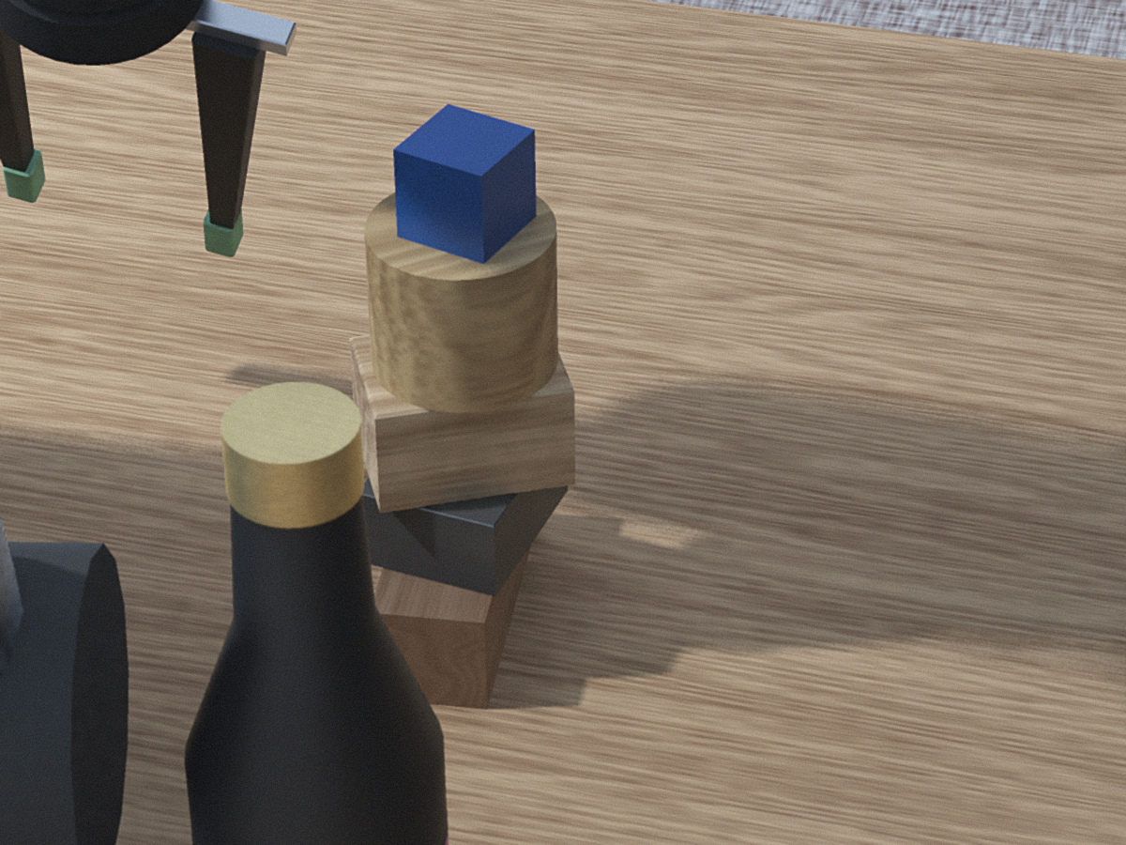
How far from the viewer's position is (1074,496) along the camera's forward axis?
1055mm

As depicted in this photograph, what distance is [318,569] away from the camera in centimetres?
70.3

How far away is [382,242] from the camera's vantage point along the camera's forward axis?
3.024 feet

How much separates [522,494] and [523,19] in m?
0.397

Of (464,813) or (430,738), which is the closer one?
(430,738)

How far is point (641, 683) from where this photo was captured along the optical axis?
0.981 m

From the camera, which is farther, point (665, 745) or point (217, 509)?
point (217, 509)

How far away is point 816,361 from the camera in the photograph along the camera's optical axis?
1118 millimetres

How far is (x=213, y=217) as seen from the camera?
3.364ft

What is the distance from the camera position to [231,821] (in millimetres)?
732

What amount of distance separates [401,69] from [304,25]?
54mm

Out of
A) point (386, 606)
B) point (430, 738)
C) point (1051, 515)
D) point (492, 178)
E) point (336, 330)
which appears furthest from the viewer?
point (336, 330)

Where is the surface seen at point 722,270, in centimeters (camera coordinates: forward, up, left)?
(116.5, 5.4, -5.7)

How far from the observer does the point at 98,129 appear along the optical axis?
1.249 metres

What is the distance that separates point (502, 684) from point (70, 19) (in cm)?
23.7

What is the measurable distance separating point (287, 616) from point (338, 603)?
11mm

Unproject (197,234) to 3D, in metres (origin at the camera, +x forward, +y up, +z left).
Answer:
(1.188, 0.069, 0.133)
